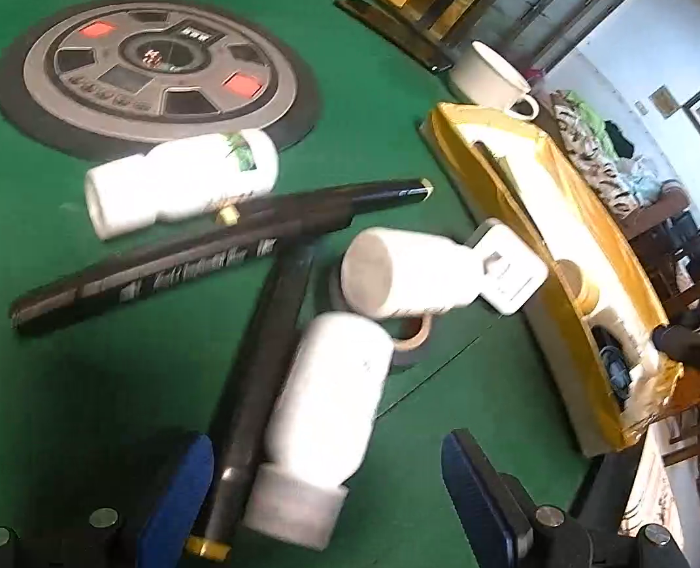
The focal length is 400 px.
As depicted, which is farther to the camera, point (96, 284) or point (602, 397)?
point (602, 397)

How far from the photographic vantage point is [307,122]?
25.2 cm

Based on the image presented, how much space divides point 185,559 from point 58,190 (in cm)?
16.1

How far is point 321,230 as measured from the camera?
0.187 m

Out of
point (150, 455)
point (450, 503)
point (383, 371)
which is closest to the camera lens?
point (150, 455)

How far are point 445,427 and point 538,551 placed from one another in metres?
0.128

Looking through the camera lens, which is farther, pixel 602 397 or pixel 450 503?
pixel 602 397

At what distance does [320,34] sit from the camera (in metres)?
0.349

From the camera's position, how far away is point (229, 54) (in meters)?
0.254

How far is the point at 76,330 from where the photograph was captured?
0.401 ft

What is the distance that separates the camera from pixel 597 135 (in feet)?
10.918

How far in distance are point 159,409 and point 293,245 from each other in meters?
0.091

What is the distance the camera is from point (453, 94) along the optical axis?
0.432m

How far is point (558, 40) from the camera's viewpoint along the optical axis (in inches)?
123.87

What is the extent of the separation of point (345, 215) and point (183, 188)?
0.270 feet

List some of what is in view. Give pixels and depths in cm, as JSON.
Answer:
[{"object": "black pen", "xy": [257, 382], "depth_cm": 13.3}, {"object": "white bottle", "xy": [321, 418], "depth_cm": 12.1}]

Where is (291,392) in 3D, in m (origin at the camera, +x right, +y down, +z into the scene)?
(-0.019, 0.035, 0.127)

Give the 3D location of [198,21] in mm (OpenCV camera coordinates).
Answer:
(-118, -220, 263)
